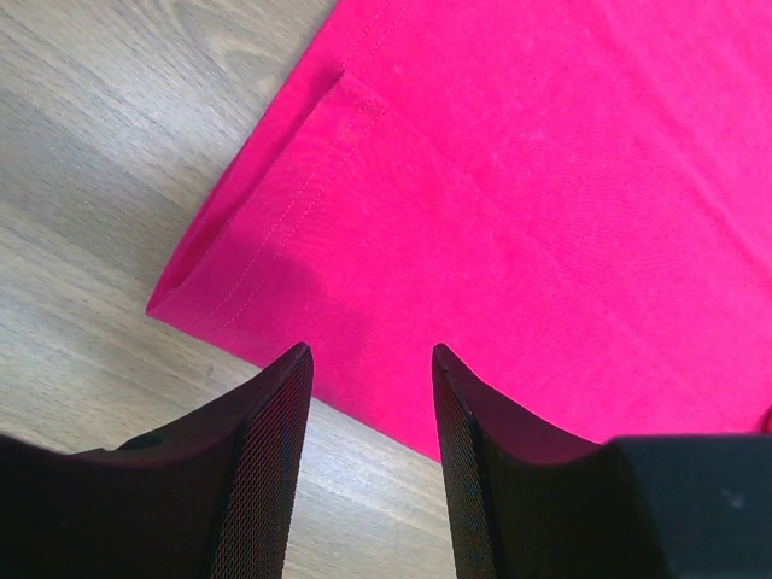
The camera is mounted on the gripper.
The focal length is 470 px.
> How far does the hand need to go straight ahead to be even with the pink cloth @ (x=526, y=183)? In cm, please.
10.9 cm.
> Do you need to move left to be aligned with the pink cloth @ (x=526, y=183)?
No.
